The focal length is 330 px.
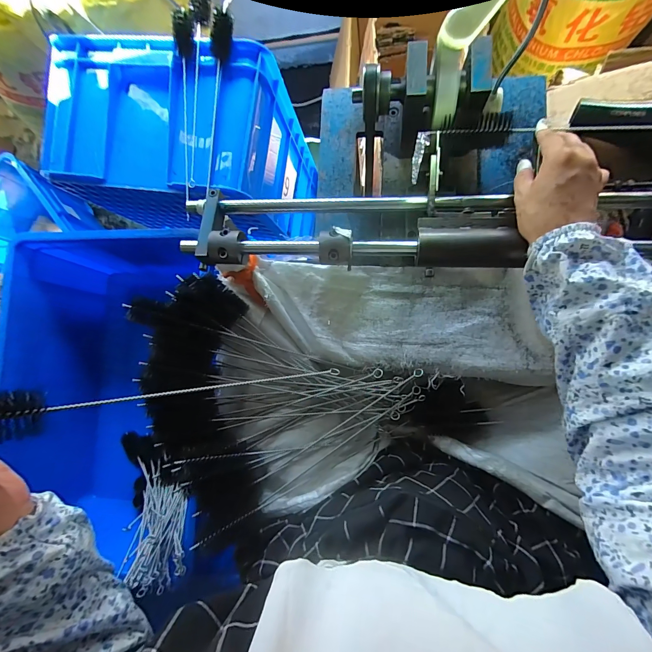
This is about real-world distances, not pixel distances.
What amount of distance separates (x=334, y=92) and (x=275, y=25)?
846 millimetres

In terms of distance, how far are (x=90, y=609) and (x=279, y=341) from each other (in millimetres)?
304

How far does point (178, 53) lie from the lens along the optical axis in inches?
21.72

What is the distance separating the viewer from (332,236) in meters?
0.357

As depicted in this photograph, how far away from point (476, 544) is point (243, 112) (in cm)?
67.8

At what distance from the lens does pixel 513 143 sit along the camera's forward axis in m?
0.454

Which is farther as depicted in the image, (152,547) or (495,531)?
(152,547)

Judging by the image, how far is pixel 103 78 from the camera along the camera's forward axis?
60.4 cm

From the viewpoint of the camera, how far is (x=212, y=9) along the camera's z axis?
1.761 ft

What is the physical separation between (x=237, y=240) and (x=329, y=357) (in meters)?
0.188

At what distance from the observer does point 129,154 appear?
1.987 ft

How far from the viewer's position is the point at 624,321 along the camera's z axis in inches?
9.76

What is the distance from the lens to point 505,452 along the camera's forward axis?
449 mm

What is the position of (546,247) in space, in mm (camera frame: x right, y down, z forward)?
(189, -68, 287)

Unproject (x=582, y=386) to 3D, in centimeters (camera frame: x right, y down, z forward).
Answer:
(20.5, 4.8, 26.7)

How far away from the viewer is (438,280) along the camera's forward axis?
448mm

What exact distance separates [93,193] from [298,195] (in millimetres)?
437

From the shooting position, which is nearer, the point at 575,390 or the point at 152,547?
the point at 575,390

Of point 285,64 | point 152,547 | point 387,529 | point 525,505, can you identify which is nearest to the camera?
point 387,529

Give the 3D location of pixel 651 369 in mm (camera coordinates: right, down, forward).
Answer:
(230, 31, 237)

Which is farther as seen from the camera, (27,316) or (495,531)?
(27,316)

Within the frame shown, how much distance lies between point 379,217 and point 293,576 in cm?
40.8

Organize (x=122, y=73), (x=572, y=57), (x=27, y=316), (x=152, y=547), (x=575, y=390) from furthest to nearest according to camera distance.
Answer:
(x=572, y=57) > (x=27, y=316) > (x=122, y=73) > (x=152, y=547) > (x=575, y=390)
